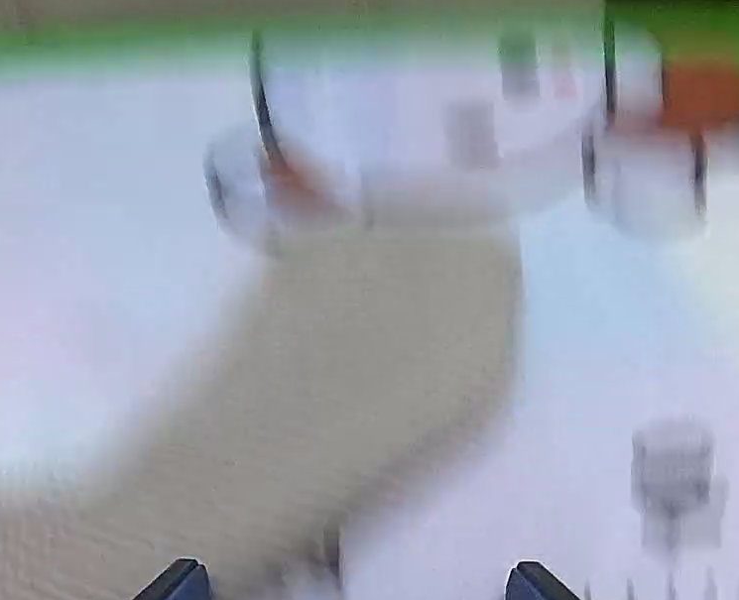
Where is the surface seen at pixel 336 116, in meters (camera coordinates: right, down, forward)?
(-0.012, -0.069, 0.273)

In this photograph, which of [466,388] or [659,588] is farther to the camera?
[466,388]

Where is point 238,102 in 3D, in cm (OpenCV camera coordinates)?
(-4.9, -7.7, 27.6)

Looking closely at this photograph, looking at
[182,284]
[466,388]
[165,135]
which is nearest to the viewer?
[466,388]

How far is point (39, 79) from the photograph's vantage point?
274 mm

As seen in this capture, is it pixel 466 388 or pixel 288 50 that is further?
pixel 288 50

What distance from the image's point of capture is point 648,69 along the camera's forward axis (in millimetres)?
285

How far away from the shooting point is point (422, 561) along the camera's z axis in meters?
0.150

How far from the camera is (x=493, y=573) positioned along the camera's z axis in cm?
14.7

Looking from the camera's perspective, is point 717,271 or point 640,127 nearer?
point 717,271

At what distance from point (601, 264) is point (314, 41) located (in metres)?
0.163

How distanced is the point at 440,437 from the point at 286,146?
0.444ft

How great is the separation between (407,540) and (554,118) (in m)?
0.174

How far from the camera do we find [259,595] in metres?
0.143

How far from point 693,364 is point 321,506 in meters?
0.103

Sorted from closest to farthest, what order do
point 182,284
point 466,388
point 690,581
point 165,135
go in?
point 690,581, point 466,388, point 182,284, point 165,135

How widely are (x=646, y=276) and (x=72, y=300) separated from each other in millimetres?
176

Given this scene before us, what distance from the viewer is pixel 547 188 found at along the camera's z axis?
9.36 inches

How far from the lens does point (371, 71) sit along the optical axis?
0.291 metres

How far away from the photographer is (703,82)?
0.277 m

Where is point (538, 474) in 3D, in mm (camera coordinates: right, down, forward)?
(39, 39, 164)

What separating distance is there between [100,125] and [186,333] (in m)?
0.112

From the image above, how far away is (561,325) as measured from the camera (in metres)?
0.195
